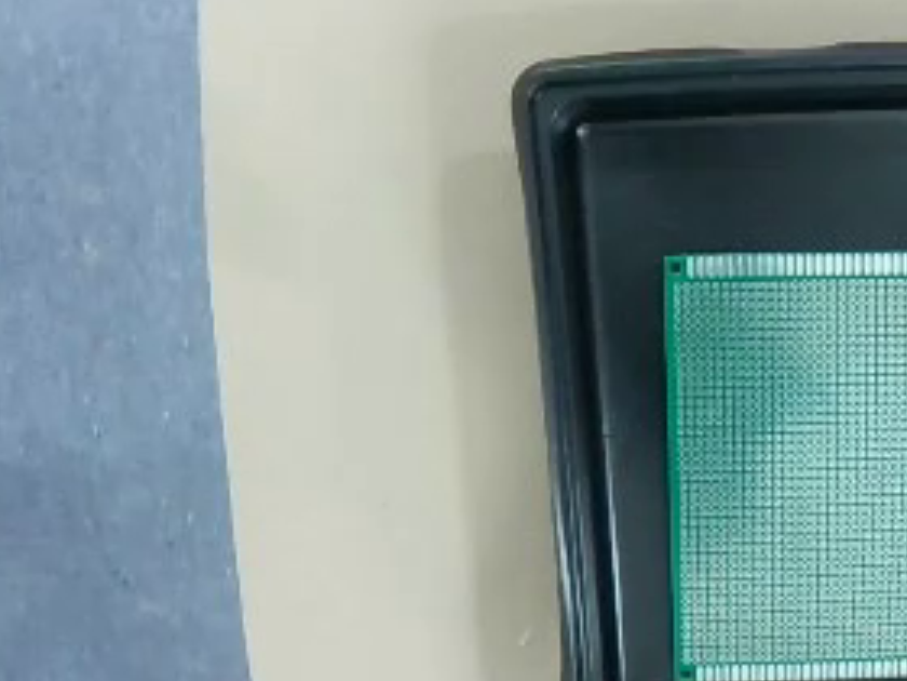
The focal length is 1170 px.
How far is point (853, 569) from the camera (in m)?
0.317
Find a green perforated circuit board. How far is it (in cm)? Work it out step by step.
Location: (811, 361)
Edges: (816, 254), (816, 679)
Span in the image = 679 - 254 = 425 px
Actual span ≈ 11.8 cm
Distance from the camera = focal length · actual span / span in the image = 1170 · 11.8 / 425 = 32.5 cm
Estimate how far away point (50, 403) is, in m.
1.204
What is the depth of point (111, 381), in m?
1.194
